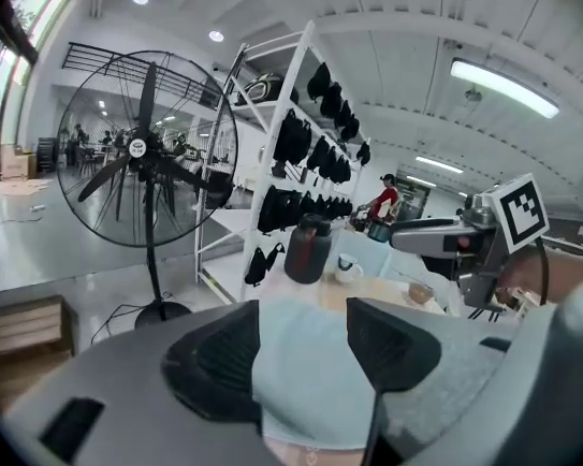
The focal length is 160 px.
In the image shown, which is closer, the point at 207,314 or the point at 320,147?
the point at 207,314

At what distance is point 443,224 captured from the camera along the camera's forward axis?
0.161 meters

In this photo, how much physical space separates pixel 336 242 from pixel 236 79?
1.835 m

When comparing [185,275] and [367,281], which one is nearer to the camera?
[367,281]

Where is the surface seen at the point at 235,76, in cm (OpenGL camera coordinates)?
(-43.9, 113.4, -86.6)

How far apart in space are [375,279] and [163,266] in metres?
1.463

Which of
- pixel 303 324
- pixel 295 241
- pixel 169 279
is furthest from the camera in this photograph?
pixel 169 279

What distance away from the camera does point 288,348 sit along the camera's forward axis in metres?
0.301

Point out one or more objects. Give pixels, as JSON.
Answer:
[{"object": "towel", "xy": [308, 378]}]

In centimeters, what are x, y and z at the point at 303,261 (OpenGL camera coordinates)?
(3.2, -7.9, -44.3)

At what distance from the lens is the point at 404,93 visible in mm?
1711

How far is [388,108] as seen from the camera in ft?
7.563

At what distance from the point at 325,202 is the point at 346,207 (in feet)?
2.217

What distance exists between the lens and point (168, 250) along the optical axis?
1.217 meters

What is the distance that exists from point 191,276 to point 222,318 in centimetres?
161.6

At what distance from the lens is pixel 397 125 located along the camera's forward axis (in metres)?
2.722

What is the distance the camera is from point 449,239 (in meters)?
0.133

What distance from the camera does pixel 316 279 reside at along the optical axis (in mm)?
552
